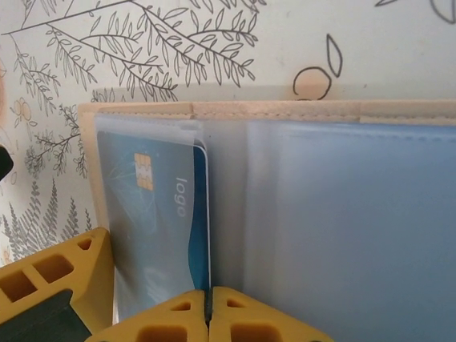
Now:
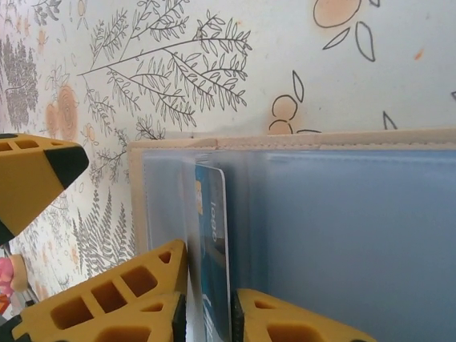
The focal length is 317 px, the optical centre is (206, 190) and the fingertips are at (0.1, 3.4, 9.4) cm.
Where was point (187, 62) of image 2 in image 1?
[166, 20]
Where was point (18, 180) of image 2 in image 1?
out of view
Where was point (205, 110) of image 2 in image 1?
[193, 84]
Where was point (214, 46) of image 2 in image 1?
out of view
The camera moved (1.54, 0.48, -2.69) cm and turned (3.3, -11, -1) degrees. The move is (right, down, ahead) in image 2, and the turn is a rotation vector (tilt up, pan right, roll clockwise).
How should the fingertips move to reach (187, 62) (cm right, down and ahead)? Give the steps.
Match in image 1: (166, 20)
Lens distortion: small
With the camera's turn undone = (166, 20) rotated by (-3.3, 11, 1) degrees = (230, 43)
Shift in x = 230 − 187 = 43 px
Pixels from centre = 230 − 206 = 24 px
Depth = (focal length × move right − pixels from centre × move ahead) ÷ shift = (317 × 1.54 − 24 × (-2.69)) ÷ 43 = (488.18 − (-64.56)) ÷ 43 = 552.74 ÷ 43 = 12.9 cm
Right of the camera = (x − centre x) × depth ÷ focal length = (187 − 206) × 12.9 ÷ 317 = -0.8 cm
Down from the camera = (y − centre y) × depth ÷ focal length = (62 − 190) × 12.9 ÷ 317 = -5.2 cm
Offset = (right, down, depth) − fingertips = (-0.8, -5.2, 12.9) − (0.1, 3.4, 9.4) = (-0.9, -8.6, 3.5) cm
Between the fingers? no
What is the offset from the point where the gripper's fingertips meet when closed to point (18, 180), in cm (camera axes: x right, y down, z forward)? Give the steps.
Match in image 1: out of view, so can't triangulate
Depth by eye ≈ 16.7 cm
Right of the camera ≈ -10.1 cm
Down from the camera ≈ -0.5 cm
Offset = (right, down, depth) − fingertips = (-10.1, -0.5, 16.7) − (0.1, 3.4, 9.4) = (-10.2, -3.9, 7.3) cm
Between the fingers? no
